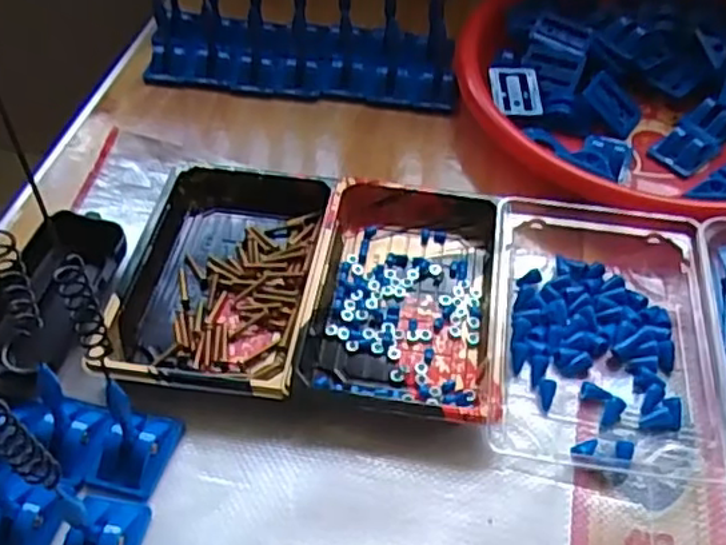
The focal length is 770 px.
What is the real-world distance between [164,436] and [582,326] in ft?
0.775

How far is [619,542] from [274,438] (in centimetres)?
17.7

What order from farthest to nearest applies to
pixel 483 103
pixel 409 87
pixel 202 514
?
pixel 409 87, pixel 483 103, pixel 202 514

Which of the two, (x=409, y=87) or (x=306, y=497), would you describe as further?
(x=409, y=87)

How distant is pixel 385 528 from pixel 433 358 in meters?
0.101

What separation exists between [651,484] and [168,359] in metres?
0.263

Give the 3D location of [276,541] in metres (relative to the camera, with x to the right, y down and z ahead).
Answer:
(-0.040, 0.126, 0.362)

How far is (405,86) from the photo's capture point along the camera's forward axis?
583 mm

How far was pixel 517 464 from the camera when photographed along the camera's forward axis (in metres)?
0.389

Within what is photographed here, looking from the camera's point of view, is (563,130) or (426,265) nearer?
(426,265)

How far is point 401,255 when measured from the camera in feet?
1.563

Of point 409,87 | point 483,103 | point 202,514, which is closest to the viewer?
point 202,514

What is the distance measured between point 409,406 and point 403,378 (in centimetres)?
1.8

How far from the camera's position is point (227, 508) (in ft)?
1.229

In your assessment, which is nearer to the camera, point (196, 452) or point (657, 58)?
point (196, 452)

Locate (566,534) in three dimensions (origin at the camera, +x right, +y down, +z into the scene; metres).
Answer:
(0.097, 0.125, 0.362)

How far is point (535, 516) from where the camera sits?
1.212 ft

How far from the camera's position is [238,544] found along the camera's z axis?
36.2 centimetres

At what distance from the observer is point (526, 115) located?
555mm

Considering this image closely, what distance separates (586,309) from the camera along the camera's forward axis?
0.444m

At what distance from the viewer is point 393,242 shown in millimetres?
485

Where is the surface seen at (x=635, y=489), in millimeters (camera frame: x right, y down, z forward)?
(136, 108, 378)

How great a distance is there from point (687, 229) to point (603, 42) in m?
0.198
